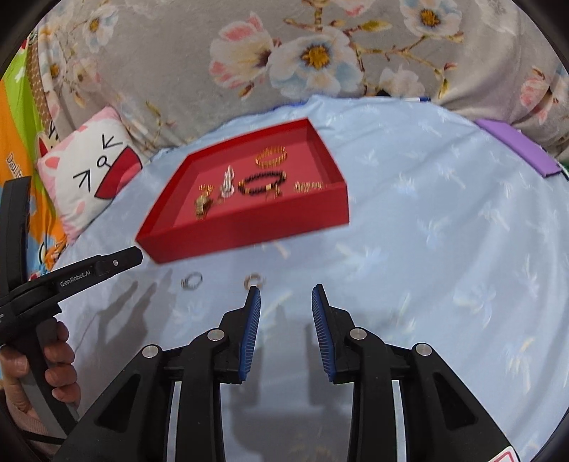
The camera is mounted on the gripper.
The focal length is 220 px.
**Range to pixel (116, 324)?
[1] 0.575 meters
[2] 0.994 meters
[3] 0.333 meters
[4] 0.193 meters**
4

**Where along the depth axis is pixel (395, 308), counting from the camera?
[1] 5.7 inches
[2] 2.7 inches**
1

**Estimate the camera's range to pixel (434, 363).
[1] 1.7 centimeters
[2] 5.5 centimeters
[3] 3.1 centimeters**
2

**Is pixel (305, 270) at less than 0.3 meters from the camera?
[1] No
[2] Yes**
2

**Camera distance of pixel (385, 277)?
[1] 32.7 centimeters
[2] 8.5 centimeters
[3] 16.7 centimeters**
3

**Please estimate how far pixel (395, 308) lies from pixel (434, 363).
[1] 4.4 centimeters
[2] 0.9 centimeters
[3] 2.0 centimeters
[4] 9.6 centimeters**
4

